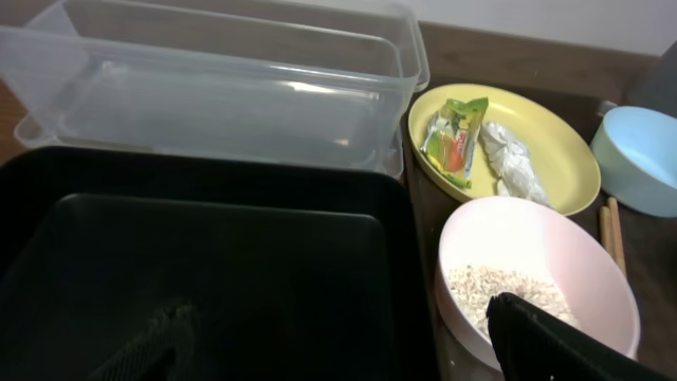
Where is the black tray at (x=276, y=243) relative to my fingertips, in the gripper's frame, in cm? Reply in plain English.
Using the gripper's own axes, the move from the fingertips to the black tray at (x=276, y=243) is 4.7 centimeters left, 7.4 centimeters down and 13.9 centimeters forward.
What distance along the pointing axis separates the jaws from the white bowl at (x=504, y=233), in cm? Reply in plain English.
The white bowl at (x=504, y=233) is 14.5 centimeters ahead.
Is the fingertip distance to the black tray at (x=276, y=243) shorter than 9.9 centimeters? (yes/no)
no
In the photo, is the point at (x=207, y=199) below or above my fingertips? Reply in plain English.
In the photo, the point at (x=207, y=199) is above the fingertips.
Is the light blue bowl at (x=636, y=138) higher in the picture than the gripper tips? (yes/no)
Yes.
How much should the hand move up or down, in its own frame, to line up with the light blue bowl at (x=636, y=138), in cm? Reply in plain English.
The TCP, moving up or down in the tool frame to center on the light blue bowl at (x=636, y=138), needs to go 3.5 centimeters down.
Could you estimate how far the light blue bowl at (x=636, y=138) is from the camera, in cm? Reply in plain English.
The camera is 35.6 centimeters from the light blue bowl at (x=636, y=138).
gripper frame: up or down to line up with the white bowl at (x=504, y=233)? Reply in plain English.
In the tool frame, pointing straight at the white bowl at (x=504, y=233) requires the gripper to move down.
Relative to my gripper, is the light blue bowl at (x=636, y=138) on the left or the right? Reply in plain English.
Right.
